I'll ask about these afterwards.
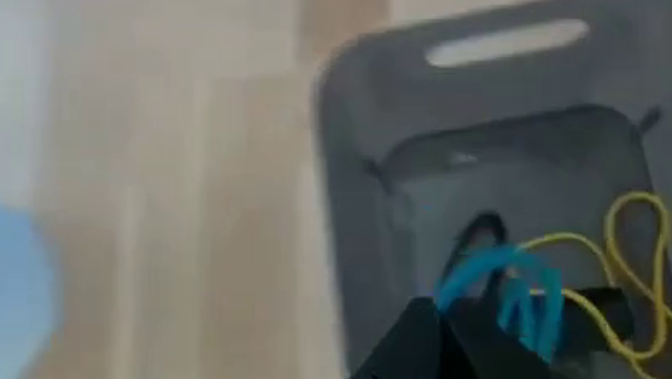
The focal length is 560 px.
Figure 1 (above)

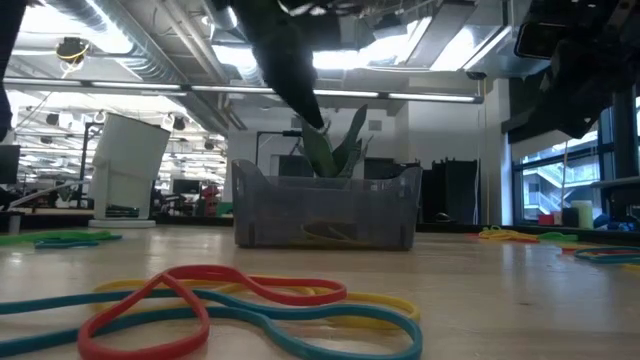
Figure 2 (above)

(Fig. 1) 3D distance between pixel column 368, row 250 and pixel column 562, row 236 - 8.3 cm
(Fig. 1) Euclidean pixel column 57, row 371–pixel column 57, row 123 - 12.7 cm
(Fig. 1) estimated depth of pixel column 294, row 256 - 26.1 cm
